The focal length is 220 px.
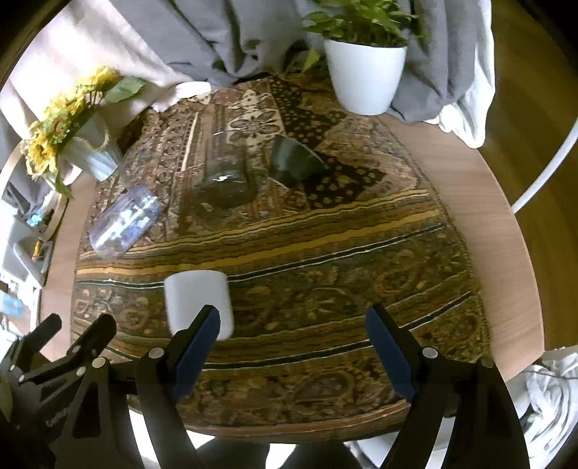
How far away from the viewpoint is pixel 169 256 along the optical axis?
272 millimetres

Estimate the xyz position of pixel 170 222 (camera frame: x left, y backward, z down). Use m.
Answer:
(0.181, -0.296, -0.037)

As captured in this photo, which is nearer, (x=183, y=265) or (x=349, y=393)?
(x=349, y=393)

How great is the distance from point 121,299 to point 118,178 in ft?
0.997

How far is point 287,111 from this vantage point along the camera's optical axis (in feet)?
1.227

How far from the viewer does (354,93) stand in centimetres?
31.2

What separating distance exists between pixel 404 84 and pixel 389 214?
10.87 inches

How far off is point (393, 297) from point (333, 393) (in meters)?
0.119

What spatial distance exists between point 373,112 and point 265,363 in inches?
17.15

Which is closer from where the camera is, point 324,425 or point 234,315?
point 324,425

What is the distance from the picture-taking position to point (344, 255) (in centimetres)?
24.4

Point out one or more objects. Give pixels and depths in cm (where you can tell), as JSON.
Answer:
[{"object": "round wooden table", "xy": [487, 216]}, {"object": "cup", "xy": [196, 297], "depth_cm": 18.5}]

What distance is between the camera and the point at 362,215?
261mm

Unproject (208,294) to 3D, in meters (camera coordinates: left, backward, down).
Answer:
(0.076, -0.191, 0.044)

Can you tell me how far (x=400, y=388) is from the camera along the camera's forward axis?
0.064m

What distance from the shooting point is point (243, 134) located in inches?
14.11

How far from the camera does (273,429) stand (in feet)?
0.568

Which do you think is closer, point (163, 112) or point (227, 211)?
point (227, 211)
